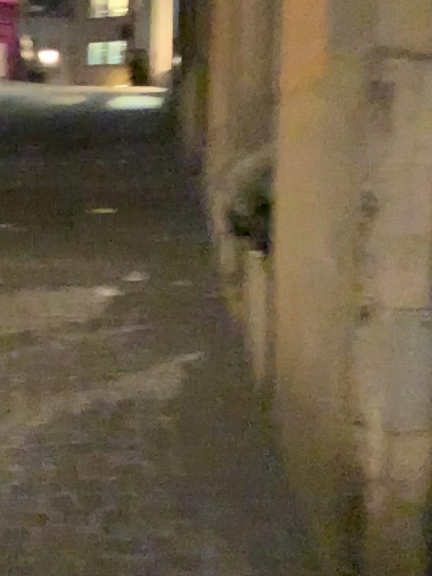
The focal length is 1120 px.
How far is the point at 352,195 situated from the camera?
8.69ft

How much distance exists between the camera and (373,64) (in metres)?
2.66

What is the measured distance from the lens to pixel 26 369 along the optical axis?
4.70m

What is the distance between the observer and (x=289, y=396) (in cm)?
344

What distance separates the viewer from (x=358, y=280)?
2.66 meters

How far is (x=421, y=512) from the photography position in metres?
2.73

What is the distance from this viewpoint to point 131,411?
4.22m
